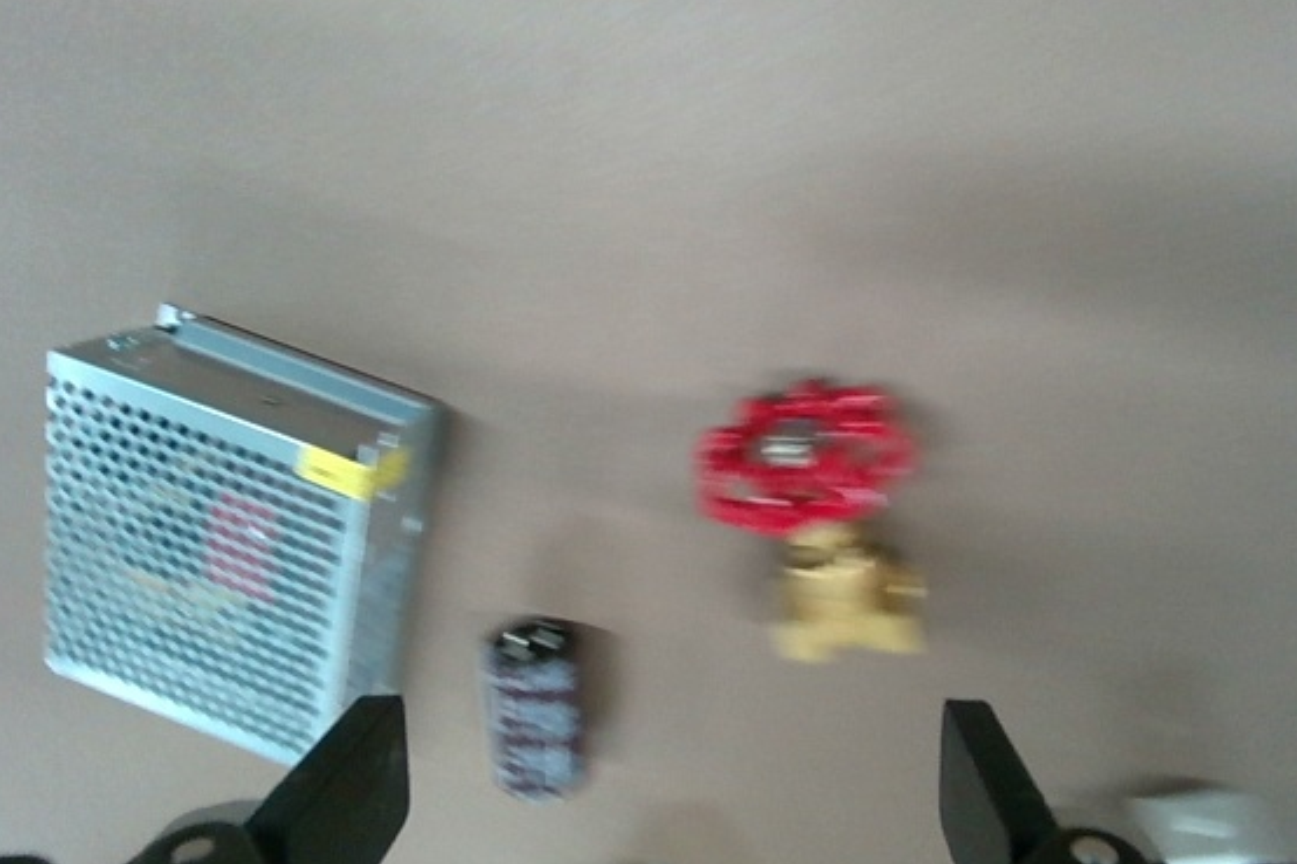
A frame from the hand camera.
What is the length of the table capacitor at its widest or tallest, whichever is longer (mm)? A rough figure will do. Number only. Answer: 53
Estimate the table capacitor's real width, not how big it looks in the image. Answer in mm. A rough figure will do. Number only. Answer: 27
